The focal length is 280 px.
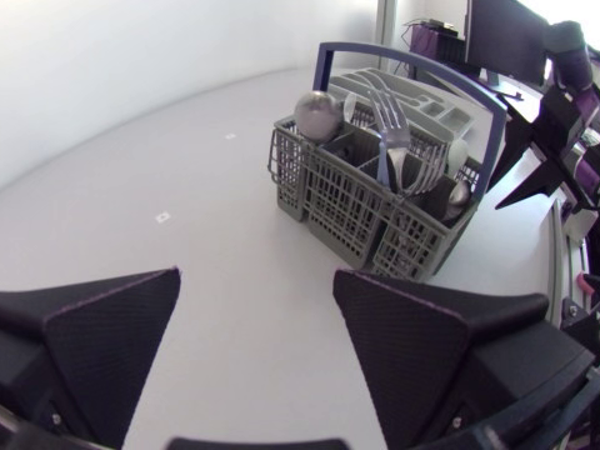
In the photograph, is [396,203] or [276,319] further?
[276,319]

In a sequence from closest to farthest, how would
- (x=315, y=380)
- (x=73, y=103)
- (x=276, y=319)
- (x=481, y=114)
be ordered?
1. (x=315, y=380)
2. (x=276, y=319)
3. (x=73, y=103)
4. (x=481, y=114)

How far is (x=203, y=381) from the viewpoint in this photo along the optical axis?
0.213 m

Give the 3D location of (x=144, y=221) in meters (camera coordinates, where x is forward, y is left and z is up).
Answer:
(0.342, 0.209, 0.002)

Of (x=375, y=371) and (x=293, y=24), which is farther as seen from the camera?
(x=293, y=24)

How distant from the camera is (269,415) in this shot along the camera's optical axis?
199 mm

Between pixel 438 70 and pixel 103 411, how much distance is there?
329 millimetres

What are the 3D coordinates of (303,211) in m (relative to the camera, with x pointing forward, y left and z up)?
(0.348, -0.004, 0.016)

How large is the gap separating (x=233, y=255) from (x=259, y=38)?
748 mm

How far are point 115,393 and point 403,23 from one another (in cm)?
203.5

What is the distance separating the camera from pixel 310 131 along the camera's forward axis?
271 mm

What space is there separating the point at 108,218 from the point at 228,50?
23.99 inches

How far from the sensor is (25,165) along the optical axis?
1.296 ft

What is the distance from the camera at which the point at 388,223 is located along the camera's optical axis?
0.263 meters

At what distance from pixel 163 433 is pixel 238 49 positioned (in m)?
0.883

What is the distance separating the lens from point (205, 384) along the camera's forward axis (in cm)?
21.2

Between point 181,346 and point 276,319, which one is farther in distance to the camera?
point 276,319

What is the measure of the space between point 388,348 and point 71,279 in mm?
354

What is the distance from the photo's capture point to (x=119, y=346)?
6.3 cm

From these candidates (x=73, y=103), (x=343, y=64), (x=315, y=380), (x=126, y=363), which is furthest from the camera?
(x=343, y=64)

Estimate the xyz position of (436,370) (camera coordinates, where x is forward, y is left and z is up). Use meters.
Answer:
(0.057, -0.035, -0.036)

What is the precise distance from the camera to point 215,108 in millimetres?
614

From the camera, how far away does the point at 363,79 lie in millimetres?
681
